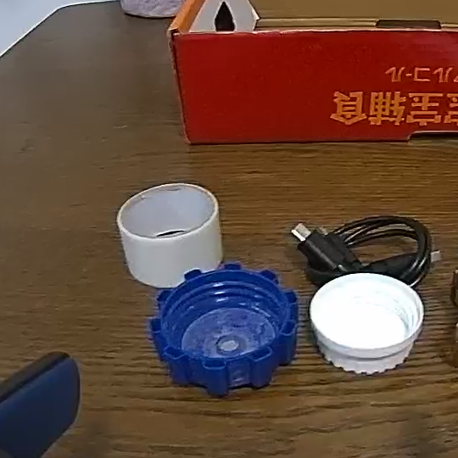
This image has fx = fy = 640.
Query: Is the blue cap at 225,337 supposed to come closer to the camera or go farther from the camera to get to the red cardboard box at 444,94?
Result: farther
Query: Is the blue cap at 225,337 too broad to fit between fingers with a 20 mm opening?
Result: yes
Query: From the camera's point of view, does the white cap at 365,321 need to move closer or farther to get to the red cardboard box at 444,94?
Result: farther
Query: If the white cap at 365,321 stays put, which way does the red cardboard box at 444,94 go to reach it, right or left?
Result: left
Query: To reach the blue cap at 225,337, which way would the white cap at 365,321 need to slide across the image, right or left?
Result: left
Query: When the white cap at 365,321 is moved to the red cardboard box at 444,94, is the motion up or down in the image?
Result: up
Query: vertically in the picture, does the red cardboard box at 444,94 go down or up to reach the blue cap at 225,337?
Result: down
